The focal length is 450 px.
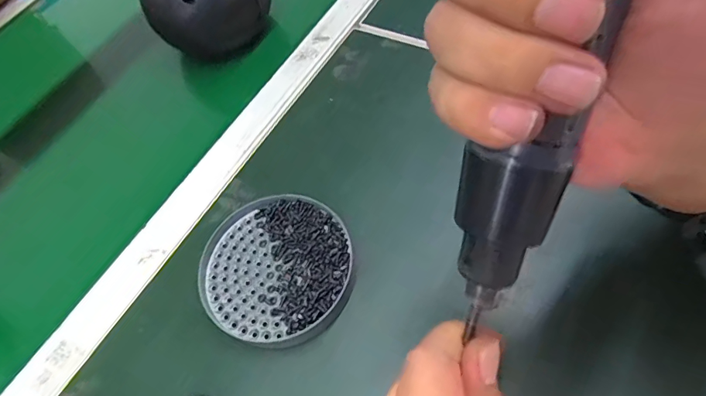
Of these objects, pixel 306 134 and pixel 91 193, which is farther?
pixel 91 193

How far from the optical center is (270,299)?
327mm

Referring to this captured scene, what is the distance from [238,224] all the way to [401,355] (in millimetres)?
161

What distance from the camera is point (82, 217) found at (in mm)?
509

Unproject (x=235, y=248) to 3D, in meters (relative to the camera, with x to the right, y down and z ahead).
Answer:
(-0.091, 0.039, 0.353)

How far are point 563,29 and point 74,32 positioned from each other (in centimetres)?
85.2

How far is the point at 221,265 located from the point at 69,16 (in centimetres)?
63.4

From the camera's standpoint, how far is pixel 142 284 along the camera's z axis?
0.363m

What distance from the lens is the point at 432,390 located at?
0.503ft

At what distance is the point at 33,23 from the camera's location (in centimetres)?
58.8

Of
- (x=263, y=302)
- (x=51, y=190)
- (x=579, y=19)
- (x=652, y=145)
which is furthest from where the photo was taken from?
(x=51, y=190)

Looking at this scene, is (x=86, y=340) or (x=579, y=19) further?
(x=86, y=340)

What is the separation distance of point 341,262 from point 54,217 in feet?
1.188

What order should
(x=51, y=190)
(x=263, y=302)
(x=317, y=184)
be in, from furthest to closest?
1. (x=51, y=190)
2. (x=317, y=184)
3. (x=263, y=302)

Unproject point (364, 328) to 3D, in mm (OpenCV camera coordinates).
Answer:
(8, 93, 325)

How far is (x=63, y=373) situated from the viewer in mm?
331

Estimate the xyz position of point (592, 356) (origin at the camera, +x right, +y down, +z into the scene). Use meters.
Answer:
(0.174, 0.115, 0.330)

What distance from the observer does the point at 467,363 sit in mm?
161

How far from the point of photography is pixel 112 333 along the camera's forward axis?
0.345m

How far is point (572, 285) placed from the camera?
32.5cm

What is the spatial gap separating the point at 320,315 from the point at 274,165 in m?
0.149

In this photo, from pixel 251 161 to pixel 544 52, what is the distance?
32.5cm

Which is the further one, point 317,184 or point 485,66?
point 317,184
